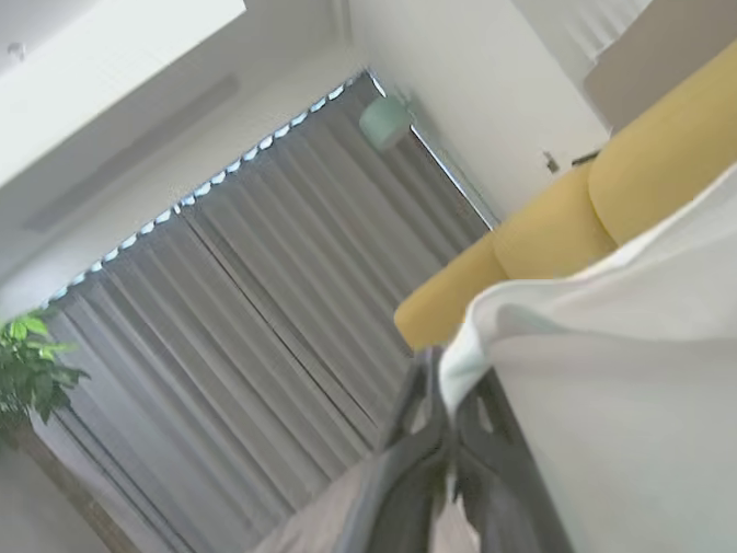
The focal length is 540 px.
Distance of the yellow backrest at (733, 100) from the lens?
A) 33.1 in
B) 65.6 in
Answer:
A) 33.1 in
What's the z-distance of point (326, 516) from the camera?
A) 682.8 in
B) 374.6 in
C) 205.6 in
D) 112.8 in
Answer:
D) 112.8 in
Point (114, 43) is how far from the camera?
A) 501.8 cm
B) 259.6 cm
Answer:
B) 259.6 cm
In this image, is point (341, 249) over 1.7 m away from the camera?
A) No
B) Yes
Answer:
B) Yes
